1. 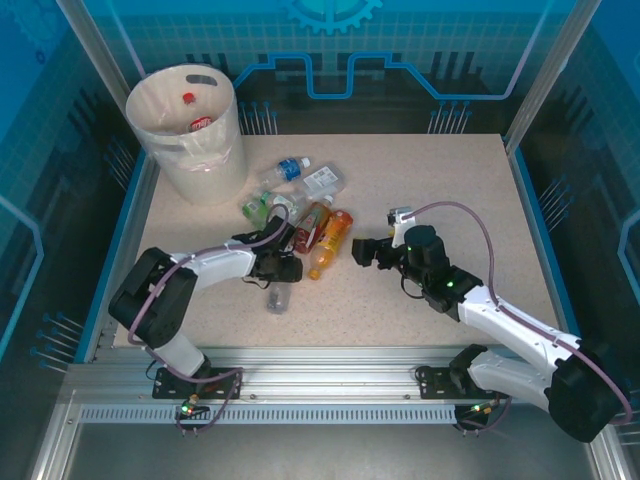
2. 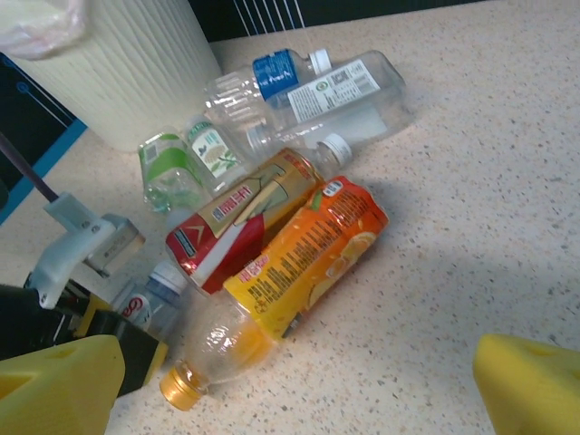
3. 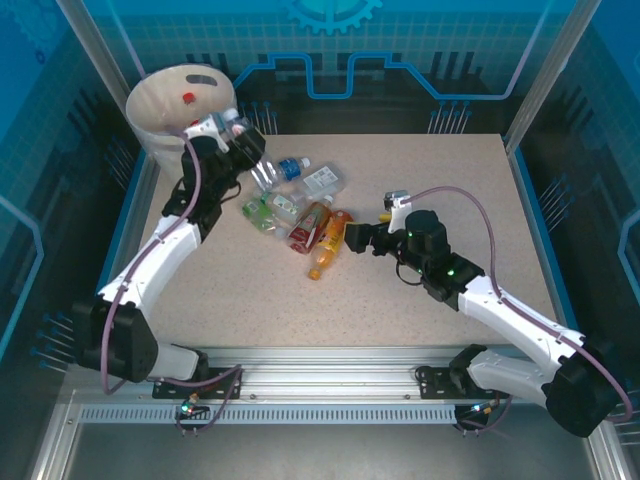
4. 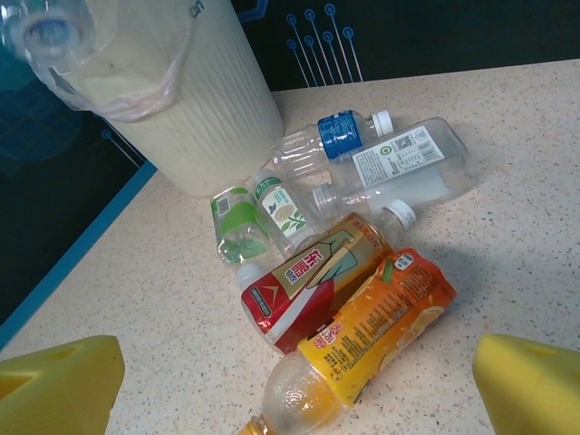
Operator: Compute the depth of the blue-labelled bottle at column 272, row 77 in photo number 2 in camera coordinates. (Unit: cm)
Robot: roughly 41.2 cm
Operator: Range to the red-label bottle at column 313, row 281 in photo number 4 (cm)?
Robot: roughly 30.8 cm
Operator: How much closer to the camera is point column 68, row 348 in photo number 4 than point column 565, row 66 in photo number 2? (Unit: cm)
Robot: 25.4 cm
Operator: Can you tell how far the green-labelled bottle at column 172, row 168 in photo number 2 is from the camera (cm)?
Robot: roughly 37.3 cm
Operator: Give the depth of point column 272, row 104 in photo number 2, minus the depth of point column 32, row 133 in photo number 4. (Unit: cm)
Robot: -23.0 cm
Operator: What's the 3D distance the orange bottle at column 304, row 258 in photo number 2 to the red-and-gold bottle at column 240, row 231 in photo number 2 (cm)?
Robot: roughly 6.3 cm
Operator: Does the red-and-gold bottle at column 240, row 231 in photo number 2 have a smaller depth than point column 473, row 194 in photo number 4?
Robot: yes
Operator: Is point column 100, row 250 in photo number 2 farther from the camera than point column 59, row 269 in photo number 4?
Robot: no
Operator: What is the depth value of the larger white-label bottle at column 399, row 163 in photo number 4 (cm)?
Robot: roughly 37.2 cm
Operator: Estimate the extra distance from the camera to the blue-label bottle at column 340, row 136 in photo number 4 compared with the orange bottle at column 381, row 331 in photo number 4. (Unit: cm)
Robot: roughly 17.7 cm
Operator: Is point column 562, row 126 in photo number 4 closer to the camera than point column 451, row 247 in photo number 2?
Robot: no
